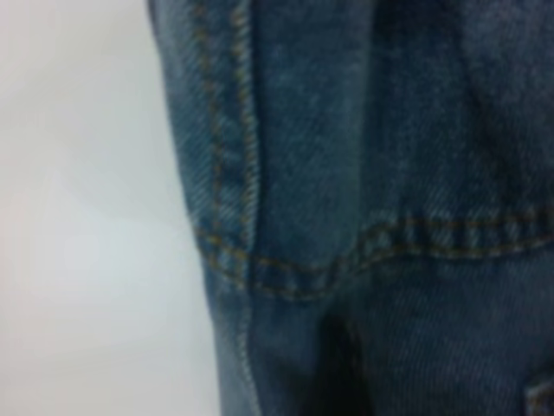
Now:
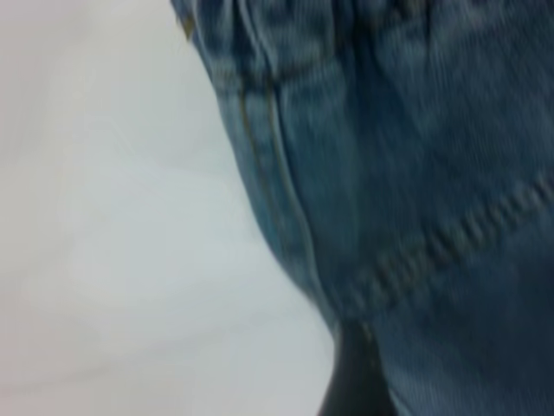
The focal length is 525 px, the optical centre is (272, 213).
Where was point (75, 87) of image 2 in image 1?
out of view
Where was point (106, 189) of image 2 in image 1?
out of view
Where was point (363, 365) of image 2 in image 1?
on the gripper
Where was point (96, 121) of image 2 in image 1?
out of view
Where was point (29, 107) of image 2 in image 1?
out of view
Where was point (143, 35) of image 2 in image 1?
out of view
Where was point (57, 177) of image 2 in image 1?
out of view
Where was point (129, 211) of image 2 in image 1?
out of view
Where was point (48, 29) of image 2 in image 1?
out of view
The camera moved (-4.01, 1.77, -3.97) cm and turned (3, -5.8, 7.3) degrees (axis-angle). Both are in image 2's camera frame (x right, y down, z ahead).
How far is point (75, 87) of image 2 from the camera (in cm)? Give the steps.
In image 1: out of view, so can't triangulate
Estimated depth ≈ 18.6 cm
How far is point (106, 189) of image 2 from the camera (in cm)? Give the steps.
In image 1: out of view, so can't triangulate
Estimated depth ≈ 19.7 cm
